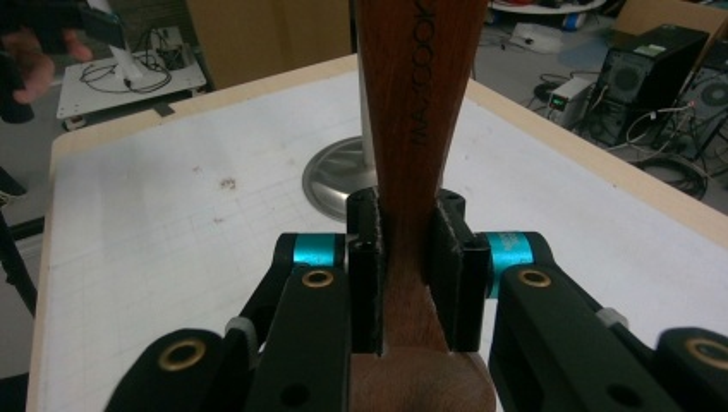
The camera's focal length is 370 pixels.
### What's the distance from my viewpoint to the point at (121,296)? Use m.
0.301 m

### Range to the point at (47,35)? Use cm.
31.5 cm

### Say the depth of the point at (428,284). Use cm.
9.7 cm

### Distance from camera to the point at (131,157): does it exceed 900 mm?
no

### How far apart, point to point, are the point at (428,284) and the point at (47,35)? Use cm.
39.5 cm

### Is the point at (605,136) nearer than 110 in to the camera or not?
yes

